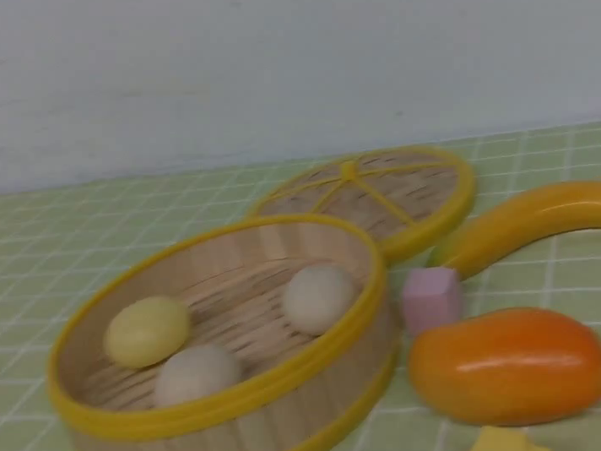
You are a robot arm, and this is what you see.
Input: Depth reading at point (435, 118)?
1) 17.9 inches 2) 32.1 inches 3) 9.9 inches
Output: 2) 32.1 inches
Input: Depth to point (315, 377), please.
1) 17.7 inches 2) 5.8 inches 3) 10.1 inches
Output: 1) 17.7 inches
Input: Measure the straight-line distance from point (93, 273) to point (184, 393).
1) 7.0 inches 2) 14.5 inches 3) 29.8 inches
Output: 2) 14.5 inches
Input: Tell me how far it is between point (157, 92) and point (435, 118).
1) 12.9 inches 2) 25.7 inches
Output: 1) 12.9 inches
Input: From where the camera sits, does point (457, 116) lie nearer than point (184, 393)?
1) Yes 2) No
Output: 2) No
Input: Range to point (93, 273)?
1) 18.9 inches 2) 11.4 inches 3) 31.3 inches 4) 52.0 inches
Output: 3) 31.3 inches
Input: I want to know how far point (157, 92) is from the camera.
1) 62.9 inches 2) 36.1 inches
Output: 2) 36.1 inches
